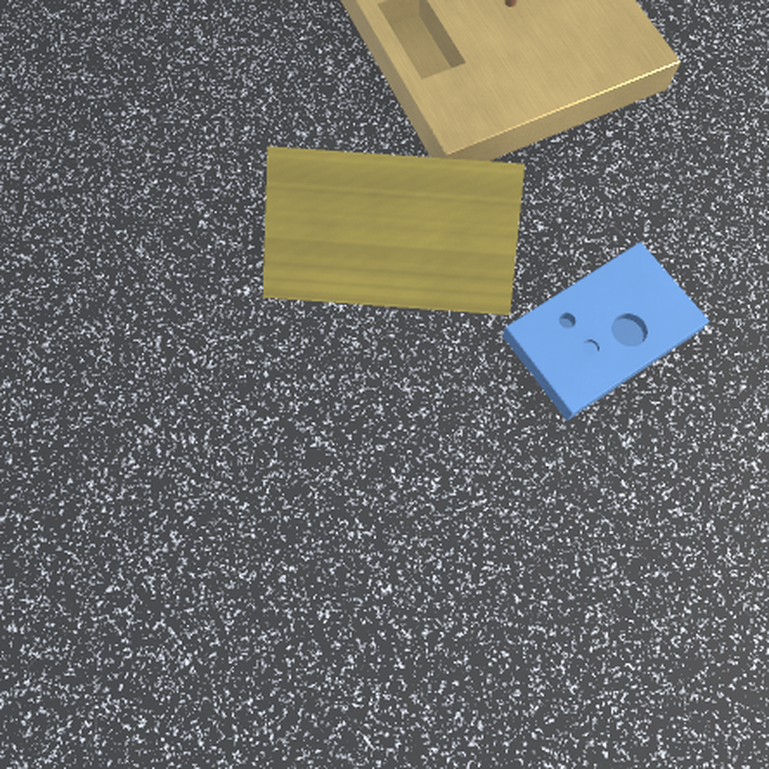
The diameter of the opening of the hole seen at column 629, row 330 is 0.8 inches.
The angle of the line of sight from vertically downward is 19 degrees.
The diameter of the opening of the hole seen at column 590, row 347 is 0.4 inches.
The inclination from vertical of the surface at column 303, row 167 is 57 degrees.
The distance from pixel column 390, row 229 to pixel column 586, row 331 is 4.9 inches.
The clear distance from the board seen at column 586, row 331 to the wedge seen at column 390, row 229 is 0.3 inches.
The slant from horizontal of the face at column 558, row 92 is 0 degrees.
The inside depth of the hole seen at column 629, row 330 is 0.3 inches.
